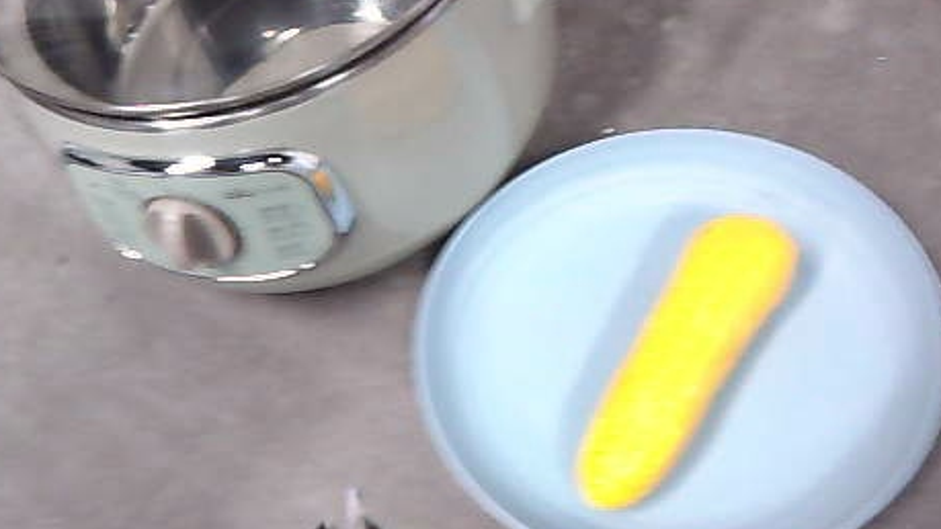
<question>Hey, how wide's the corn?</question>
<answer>About 3.6 centimetres, judging by the image.</answer>
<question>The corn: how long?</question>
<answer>It comes to about 13.2 centimetres.</answer>
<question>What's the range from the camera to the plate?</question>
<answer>The plate sits about 36.0 centimetres away.</answer>
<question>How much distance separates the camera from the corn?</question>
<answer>I'd say 35.8 centimetres.</answer>
